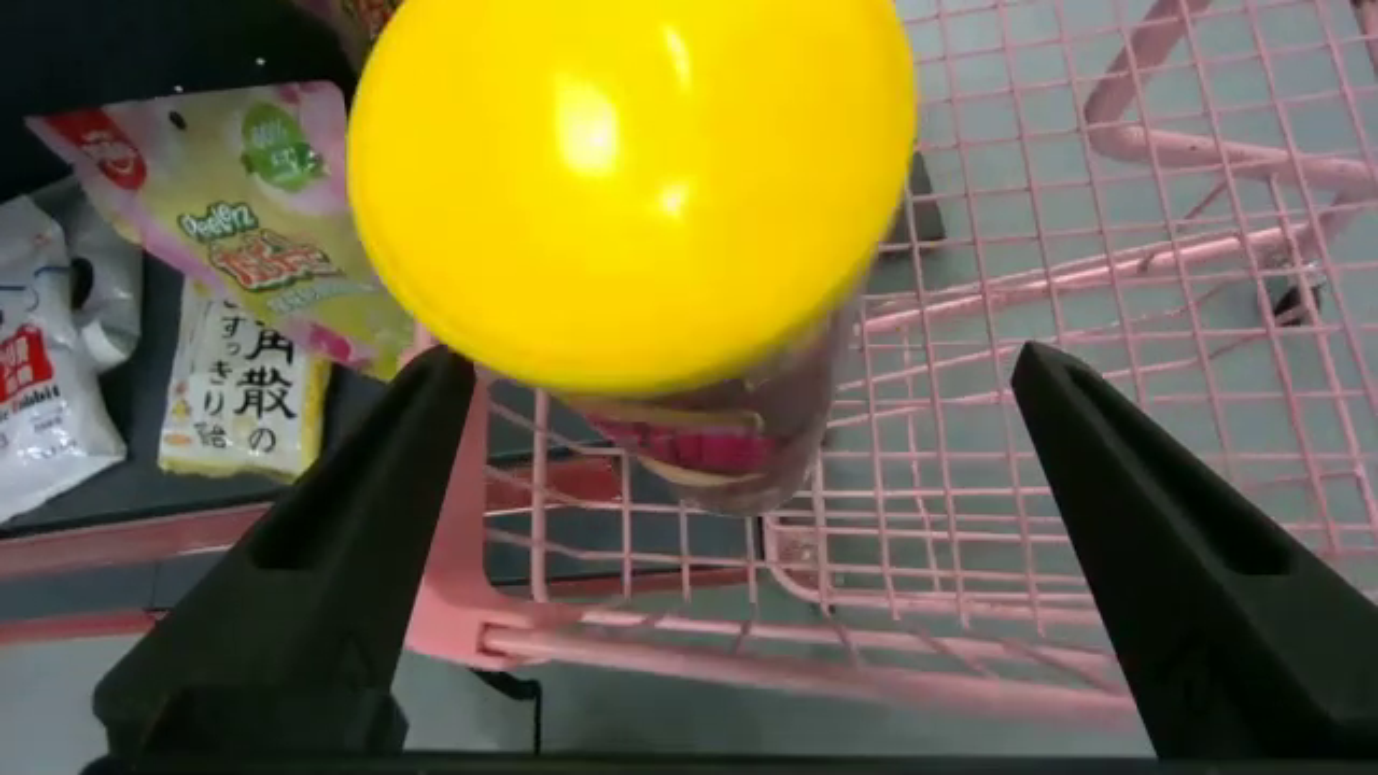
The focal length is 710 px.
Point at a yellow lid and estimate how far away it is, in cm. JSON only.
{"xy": [623, 184], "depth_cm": 7.6}
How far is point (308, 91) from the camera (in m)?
0.27
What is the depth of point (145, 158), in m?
0.31
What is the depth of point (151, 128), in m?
0.30
